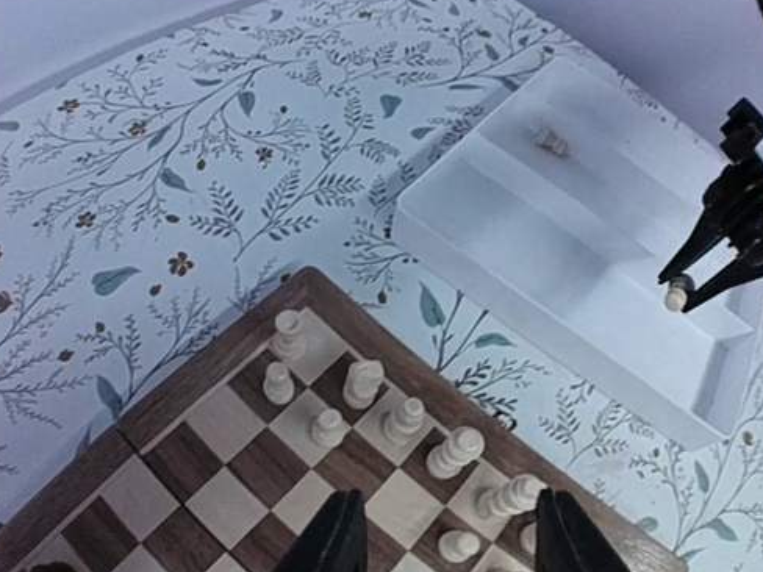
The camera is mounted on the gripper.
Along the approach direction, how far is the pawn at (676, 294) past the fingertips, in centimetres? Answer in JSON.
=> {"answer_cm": 16.9}
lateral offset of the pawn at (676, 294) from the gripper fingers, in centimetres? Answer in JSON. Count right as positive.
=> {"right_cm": 12.0}
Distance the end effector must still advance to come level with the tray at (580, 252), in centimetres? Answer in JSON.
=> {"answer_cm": 28.8}
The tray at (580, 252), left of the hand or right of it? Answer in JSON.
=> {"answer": "right"}
